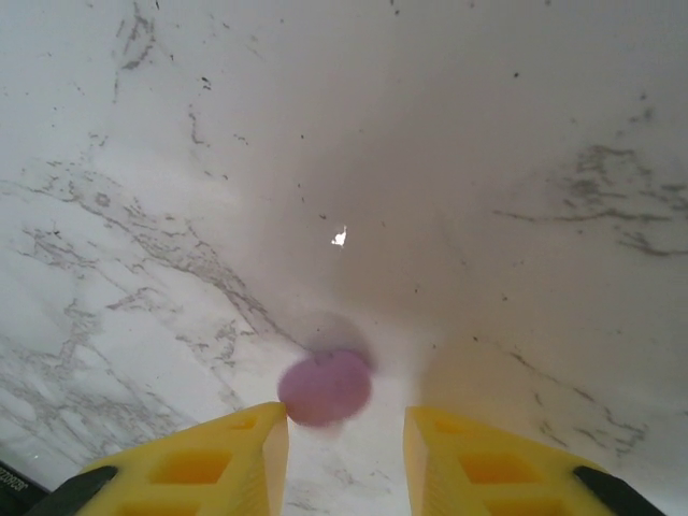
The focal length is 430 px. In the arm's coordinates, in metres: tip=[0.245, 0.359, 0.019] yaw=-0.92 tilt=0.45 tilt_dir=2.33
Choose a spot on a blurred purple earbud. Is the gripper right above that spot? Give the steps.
Blurred purple earbud: pixel (326, 387)
Spot straight below the gripper: (353, 409)
Offset right in the picture ≈ -0.006 m
Offset up in the picture ≈ 0.005 m
Picture right, in the arm's axes = (cos(yaw), sin(yaw)) = (cos(-0.92), sin(-0.92)) = (0.606, -0.796)
Picture up, in the arm's axes = (-sin(yaw), cos(yaw)) = (0.796, 0.606)
Move = offset right · picture right + offset up · picture up = -0.006 · (0.606, -0.796) + 0.005 · (0.796, 0.606) = (0.000, 0.008) m
New position = tip + move = (0.245, 0.359) + (0.000, 0.008) = (0.245, 0.367) m
Distance to move = √(0.000² + 0.008²) = 0.008 m
Lined up (within 0.02 m)? 0.008 < 0.02, so yes
